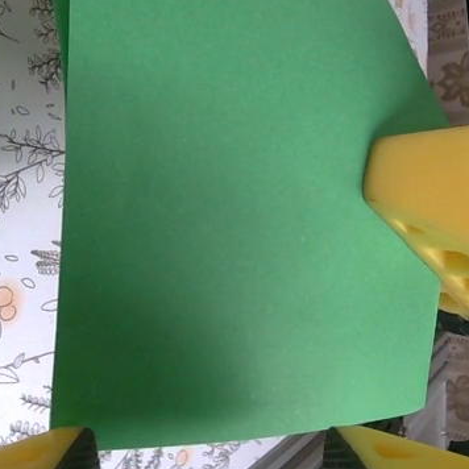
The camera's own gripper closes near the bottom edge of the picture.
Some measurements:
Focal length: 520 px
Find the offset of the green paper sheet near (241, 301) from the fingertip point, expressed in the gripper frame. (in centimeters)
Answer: Right: 0.6cm / up: 1.9cm / forward: 2.1cm
